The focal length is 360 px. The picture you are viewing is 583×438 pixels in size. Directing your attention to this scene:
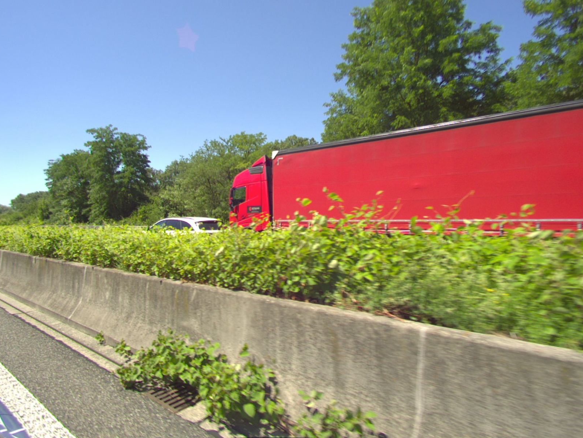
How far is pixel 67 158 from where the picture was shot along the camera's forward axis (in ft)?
208

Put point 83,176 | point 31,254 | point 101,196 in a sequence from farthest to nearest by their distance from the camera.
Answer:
point 83,176
point 101,196
point 31,254

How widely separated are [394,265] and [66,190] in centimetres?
7327

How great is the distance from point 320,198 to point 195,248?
31.9ft

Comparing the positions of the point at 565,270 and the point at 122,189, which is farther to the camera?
the point at 122,189

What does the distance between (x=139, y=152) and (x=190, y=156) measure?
14.8 meters

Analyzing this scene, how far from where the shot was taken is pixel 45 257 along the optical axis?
6.89 metres

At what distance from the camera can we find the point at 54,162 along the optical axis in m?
69.1

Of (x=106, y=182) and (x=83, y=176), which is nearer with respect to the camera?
(x=106, y=182)

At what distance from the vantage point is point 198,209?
140 feet

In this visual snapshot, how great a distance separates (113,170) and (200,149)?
20.0 metres

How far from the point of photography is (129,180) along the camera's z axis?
53625 mm

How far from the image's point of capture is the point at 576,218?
869 cm

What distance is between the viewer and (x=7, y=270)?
26.5 feet

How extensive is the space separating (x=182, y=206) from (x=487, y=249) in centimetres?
4582

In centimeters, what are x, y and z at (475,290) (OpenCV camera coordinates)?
(115, 43, 233)

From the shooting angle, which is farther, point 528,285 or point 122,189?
point 122,189

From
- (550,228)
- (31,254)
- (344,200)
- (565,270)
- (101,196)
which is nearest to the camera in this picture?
(565,270)

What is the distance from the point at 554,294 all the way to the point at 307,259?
1636 millimetres

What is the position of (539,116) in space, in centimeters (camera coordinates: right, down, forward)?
(602, -241, 911)

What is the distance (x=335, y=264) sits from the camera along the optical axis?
276 cm

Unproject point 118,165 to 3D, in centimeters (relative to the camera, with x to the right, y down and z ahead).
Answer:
(-2699, -800, 5541)

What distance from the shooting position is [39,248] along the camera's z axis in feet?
23.0
